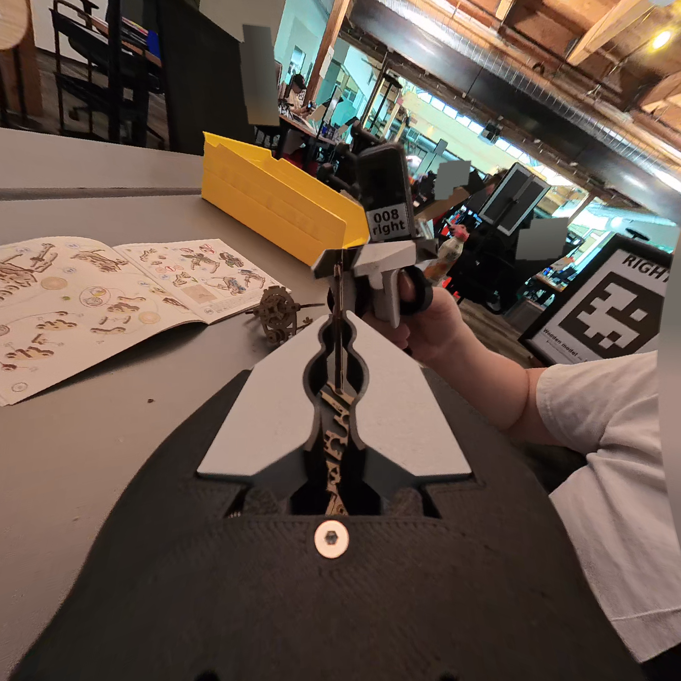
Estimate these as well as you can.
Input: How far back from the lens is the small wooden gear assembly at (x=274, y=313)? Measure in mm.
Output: 296 mm, roughly.
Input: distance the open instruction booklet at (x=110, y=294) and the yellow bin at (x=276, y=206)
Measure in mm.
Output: It's about 317 mm.
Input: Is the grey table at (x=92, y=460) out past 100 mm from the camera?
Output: yes
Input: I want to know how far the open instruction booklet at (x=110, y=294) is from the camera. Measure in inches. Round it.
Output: 9 in, roughly.
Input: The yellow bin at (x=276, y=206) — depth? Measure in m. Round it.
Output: It's 0.48 m away.
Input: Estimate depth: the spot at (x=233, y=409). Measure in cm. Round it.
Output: Roughly 8 cm.
